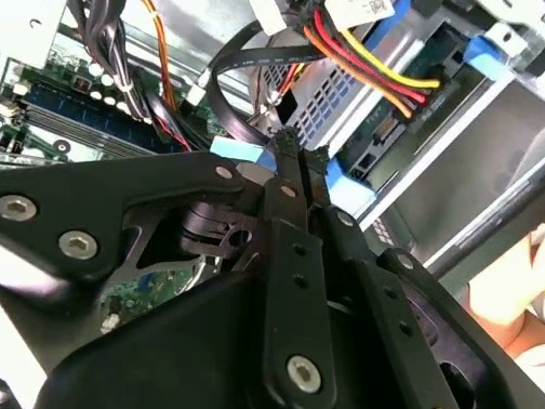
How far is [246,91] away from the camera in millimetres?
317

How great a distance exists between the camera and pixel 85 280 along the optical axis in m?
0.07

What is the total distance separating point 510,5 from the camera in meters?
0.14

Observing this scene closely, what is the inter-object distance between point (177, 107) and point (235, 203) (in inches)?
6.48

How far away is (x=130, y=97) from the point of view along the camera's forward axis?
226 mm

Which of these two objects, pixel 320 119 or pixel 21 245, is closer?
pixel 21 245

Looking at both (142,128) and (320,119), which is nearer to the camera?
(320,119)

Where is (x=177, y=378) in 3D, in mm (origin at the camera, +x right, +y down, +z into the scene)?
(-14, 25, 62)

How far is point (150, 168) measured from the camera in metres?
0.10

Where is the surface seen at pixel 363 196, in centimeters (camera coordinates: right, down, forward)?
(4.2, -0.4, 19.8)

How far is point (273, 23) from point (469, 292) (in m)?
0.44

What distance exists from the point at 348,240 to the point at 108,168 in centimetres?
6.3

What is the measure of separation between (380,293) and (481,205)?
16.9 cm

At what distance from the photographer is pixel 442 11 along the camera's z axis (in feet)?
0.53

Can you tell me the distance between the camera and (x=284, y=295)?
0.253 feet

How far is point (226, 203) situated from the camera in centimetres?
10.9

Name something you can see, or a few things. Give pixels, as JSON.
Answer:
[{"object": "red-and-yellow power wires", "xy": [369, 54]}]

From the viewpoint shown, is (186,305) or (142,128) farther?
(142,128)
